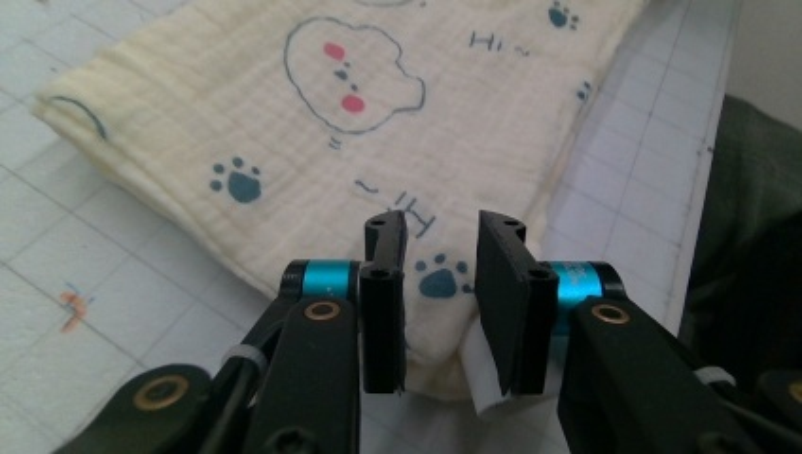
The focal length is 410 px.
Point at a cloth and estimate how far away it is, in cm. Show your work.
Pixel: (284, 118)
Opposite edges: (156, 21), (546, 204)
Size in pixels = √((546 − 156)² + (204 − 21)²) = 431 px
True size ≈ 15.0 cm
Distance = focal length × true size ÷ size in pixels = 410 × 15.0 ÷ 431 = 14.3 cm
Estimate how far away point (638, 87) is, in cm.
18.5
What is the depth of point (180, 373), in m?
0.057
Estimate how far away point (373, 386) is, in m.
0.077
